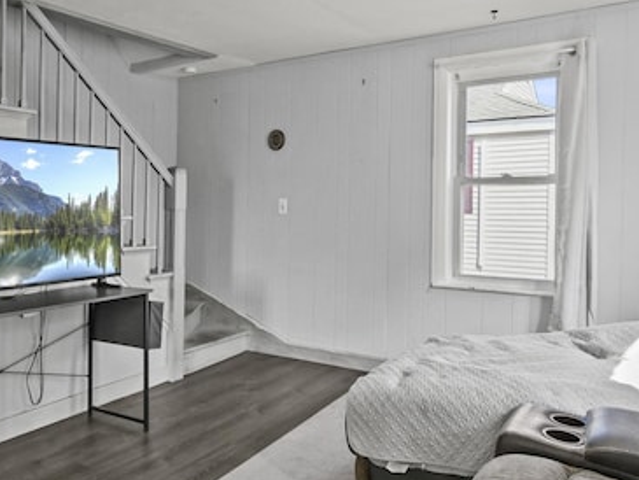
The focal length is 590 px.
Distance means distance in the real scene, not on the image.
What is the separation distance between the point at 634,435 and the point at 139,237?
3.81 meters

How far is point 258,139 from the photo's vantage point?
15.8 ft

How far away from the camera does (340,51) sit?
438 centimetres

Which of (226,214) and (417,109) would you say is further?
(226,214)

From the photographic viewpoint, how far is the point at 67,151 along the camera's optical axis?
3000 mm

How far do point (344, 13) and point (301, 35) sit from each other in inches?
21.2

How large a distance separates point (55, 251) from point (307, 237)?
2096mm

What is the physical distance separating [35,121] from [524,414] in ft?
11.2

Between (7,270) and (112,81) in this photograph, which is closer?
(7,270)

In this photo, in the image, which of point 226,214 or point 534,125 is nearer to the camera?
point 534,125

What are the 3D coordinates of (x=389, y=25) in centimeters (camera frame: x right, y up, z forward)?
(44, 138, 377)

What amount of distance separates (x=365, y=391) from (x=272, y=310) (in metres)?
2.43

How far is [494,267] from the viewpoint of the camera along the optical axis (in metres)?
4.05

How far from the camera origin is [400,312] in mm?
4265

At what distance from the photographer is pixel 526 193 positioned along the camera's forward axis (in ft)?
13.0

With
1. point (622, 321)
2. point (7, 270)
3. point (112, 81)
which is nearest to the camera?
point (7, 270)

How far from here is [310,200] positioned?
4.60m

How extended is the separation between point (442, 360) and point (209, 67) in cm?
313

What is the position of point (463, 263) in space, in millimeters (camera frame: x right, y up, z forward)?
(960, -152, 4136)

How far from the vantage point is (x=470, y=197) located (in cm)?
411

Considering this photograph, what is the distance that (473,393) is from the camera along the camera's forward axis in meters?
2.36

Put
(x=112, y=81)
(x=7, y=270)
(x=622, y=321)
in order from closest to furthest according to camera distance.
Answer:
(x=7, y=270) < (x=622, y=321) < (x=112, y=81)

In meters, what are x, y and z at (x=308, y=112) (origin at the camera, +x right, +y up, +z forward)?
(-0.09, 0.99, 4.56)
